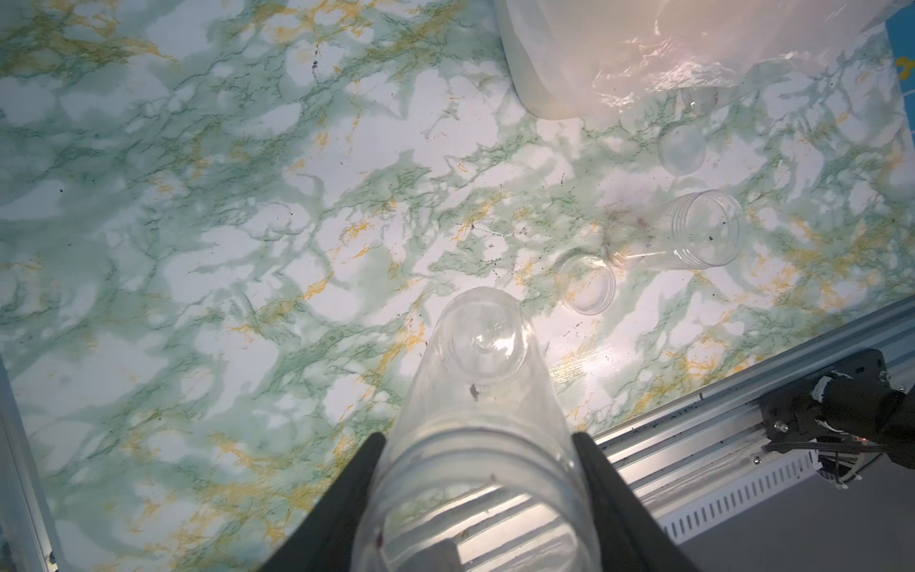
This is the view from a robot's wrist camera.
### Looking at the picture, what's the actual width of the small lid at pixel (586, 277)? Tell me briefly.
Approximately 0.071 m.

